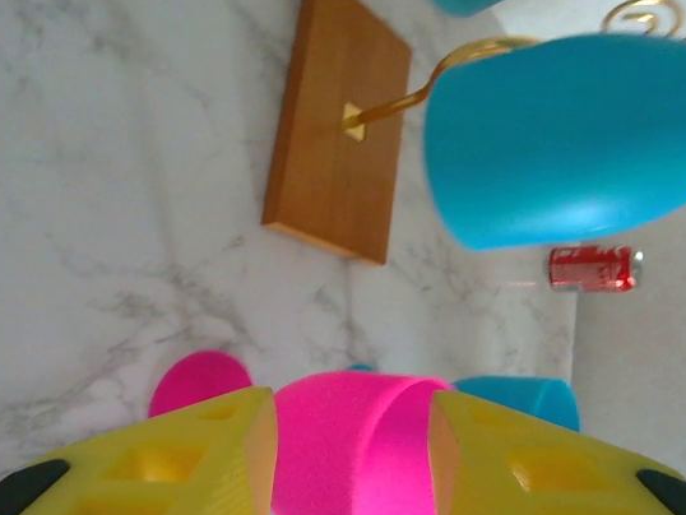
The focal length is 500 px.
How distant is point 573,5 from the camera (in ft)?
1.991

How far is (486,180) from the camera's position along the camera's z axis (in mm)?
184

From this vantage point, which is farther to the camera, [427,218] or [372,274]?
[427,218]

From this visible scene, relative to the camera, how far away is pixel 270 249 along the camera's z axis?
36.2 cm

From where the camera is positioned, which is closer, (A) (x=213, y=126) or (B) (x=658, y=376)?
(A) (x=213, y=126)

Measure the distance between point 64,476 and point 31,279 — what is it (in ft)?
0.744

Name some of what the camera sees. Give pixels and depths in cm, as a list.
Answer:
- rack (333,123): 38.7 cm

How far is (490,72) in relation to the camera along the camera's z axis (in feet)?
0.607

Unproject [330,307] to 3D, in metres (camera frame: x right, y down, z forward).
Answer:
(-0.010, 0.040, 0.401)

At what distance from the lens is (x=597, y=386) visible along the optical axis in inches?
31.06

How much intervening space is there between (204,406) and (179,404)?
240mm

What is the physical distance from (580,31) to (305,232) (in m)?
0.520

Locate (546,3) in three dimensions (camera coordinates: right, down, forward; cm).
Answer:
(25.3, -31.7, 61.4)

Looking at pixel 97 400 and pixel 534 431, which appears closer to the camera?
pixel 534 431

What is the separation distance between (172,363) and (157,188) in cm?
10.7

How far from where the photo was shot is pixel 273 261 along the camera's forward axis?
363 millimetres

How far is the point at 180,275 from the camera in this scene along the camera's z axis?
30.9 centimetres

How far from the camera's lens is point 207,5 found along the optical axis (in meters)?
0.334
